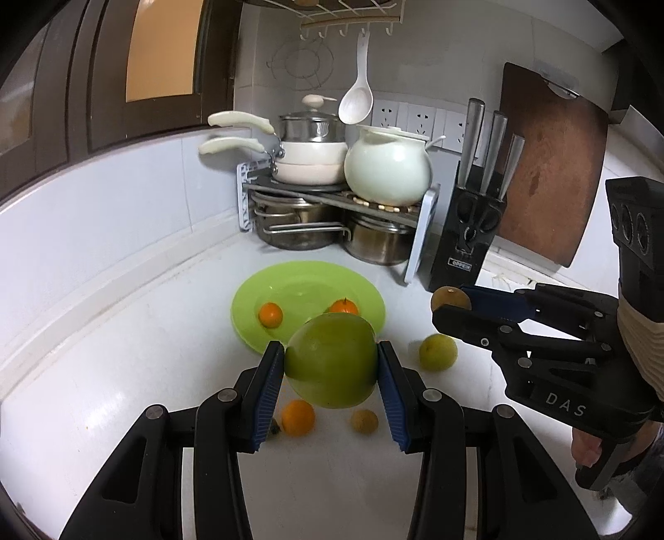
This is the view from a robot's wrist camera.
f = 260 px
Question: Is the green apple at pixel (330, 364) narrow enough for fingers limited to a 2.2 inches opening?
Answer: yes

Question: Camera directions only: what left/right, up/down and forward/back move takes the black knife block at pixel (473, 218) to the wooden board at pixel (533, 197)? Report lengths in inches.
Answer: right: 8.2 inches, then up: 3.1 inches, then forward: 2.0 inches

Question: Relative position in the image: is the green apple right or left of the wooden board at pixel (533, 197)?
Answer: left

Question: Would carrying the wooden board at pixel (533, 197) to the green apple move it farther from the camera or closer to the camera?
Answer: closer

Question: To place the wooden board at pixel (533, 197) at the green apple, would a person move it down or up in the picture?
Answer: down

